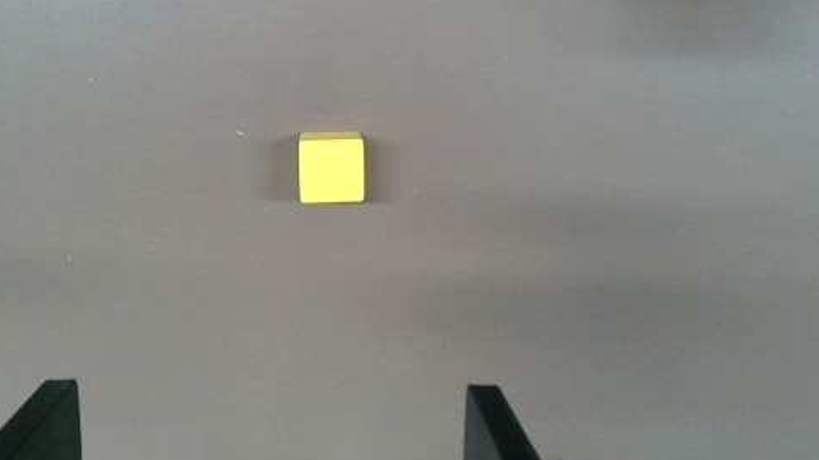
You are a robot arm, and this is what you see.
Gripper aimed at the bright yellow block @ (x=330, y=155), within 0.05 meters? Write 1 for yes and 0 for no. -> 1
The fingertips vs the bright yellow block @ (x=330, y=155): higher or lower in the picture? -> lower
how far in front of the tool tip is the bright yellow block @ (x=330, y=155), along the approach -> approx. 0.347 meters
